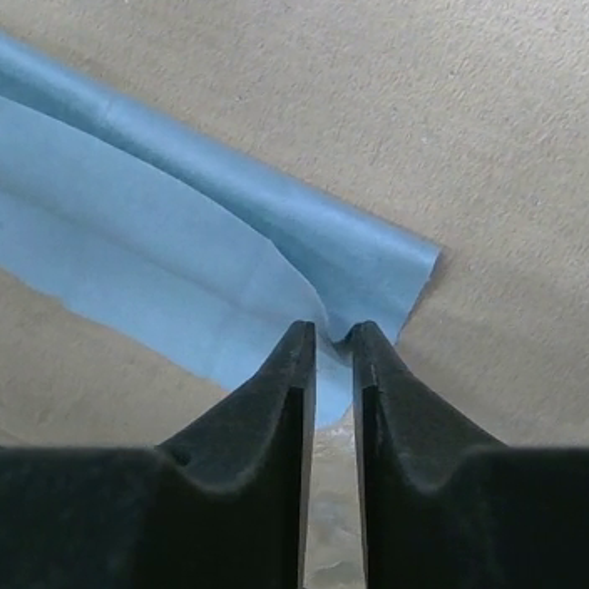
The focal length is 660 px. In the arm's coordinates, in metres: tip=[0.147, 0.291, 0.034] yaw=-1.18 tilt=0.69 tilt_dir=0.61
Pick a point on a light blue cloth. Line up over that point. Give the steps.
Light blue cloth: pixel (178, 241)
Going straight down, the gripper lands at: (349, 310)
Error right in the image ~ -0.043 m
Error up in the image ~ 0.018 m
Image right, in the arm's axes = (cos(yaw), sin(yaw)) = (cos(-1.18), sin(-1.18)) = (0.381, -0.925)
Image up, in the arm's axes = (-sin(yaw), cos(yaw)) = (0.925, 0.381)
Move = error right * image right + error up * image up = -0.043 * (0.381, -0.925) + 0.018 * (0.925, 0.381) = (0.000, 0.047) m
New position = tip + move = (0.147, 0.291) + (0.000, 0.047) = (0.147, 0.338) m
Length of the move = sqrt(0.000**2 + 0.047**2) = 0.047 m
Lined up to begin with (within 0.02 m)? 0.047 >= 0.02, so no
